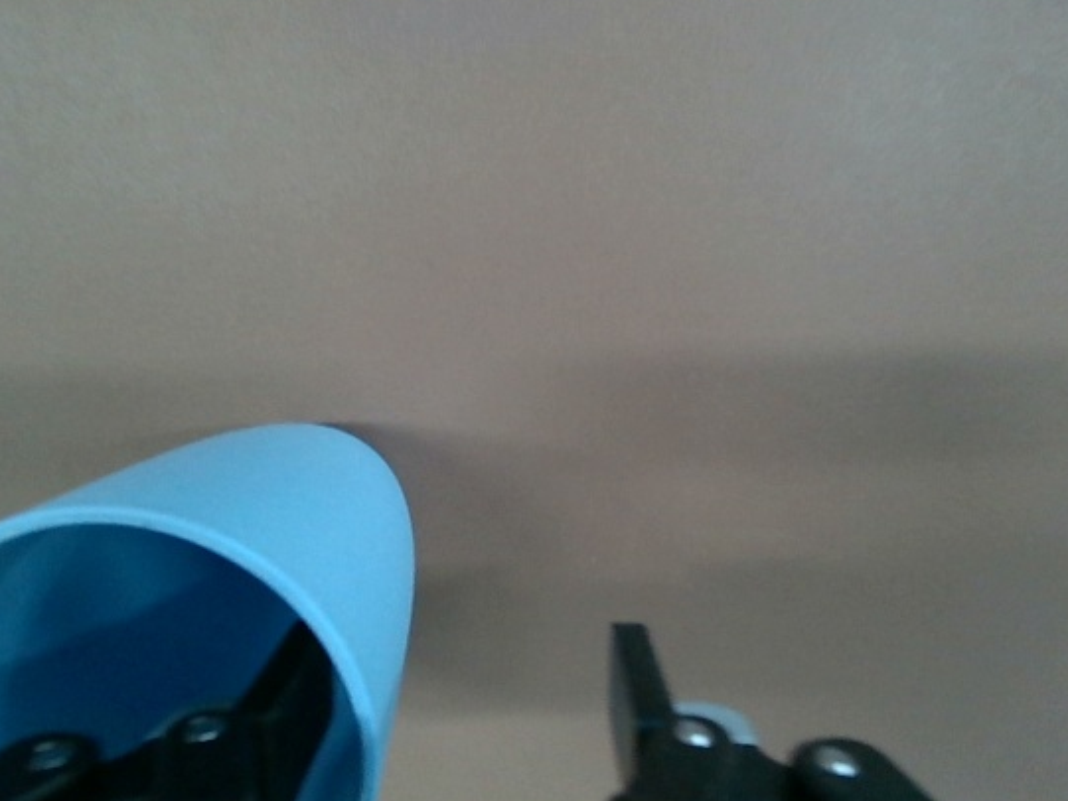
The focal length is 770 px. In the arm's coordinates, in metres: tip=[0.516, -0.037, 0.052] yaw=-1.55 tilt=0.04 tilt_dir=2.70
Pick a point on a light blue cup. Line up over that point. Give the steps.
Light blue cup: pixel (123, 606)
Spot straight below the gripper: (490, 560)
Gap right in the picture ≈ -0.084 m
Gap up in the picture ≈ 0.006 m, after correcting for the viewing angle (in raw pixels, the point is below the landing spot)
Picture right, in the arm's axes = (cos(yaw), sin(yaw)) = (cos(-1.55), sin(-1.55)) = (0.021, -1.000)
Picture up, in the arm's axes = (-sin(yaw), cos(yaw)) = (1.000, 0.021)
Move = gap right * picture right + gap up * picture up = -0.084 * (0.021, -1.000) + 0.006 * (1.000, 0.021) = (0.004, 0.084) m
Goal = tip + move = (0.516, -0.037) + (0.004, 0.084) = (0.520, 0.047) m
Length of the move = sqrt(0.004^2 + 0.084^2) = 0.084 m
Lined up before moving (within 0.02 m)? 0.084 >= 0.02, so no
